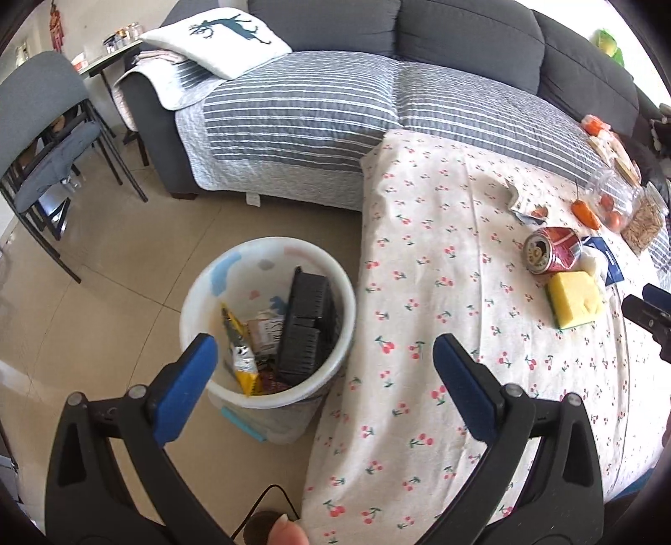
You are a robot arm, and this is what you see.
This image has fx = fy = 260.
Between the yellow wrapper at (241, 356) and the black tray at (308, 327), the distance is 0.077 m.
The nearer to the camera, of the spot at (425, 235) and the black tray at (308, 327), is the black tray at (308, 327).
From the white bin at (269, 247) to the spot at (373, 234) it is 0.120 m.
The distance from the camera to the plastic box at (269, 428) is 0.325 m.
The white bin at (269, 247) sits 0.297 m from the camera.
The yellow wrapper at (241, 356) and the spot at (327, 158) differ in depth, and the closer of them is the yellow wrapper at (241, 356).
The depth of the spot at (253, 58) is 0.523 m.
